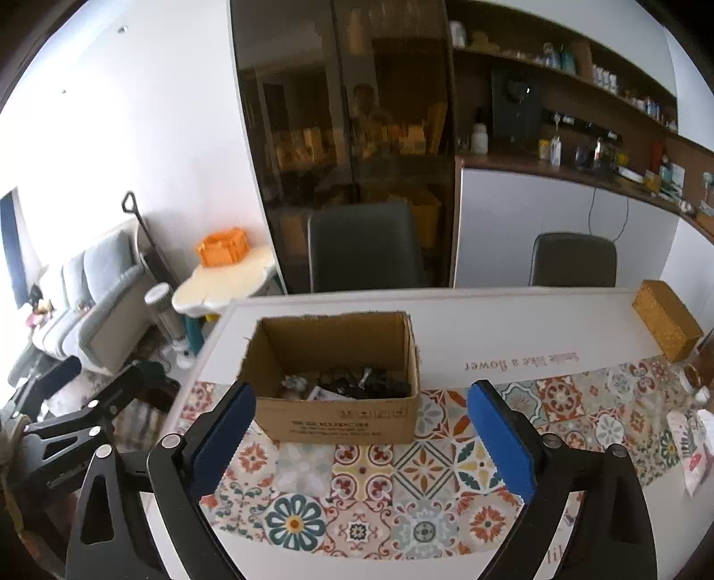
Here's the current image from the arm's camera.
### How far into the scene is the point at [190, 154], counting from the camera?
124.8cm.

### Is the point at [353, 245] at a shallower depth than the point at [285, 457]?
Nope.

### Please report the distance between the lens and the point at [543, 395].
40.7cm.

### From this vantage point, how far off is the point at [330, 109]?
88.7cm.

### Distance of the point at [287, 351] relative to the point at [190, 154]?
157.3cm.

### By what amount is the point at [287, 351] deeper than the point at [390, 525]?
17.3cm.

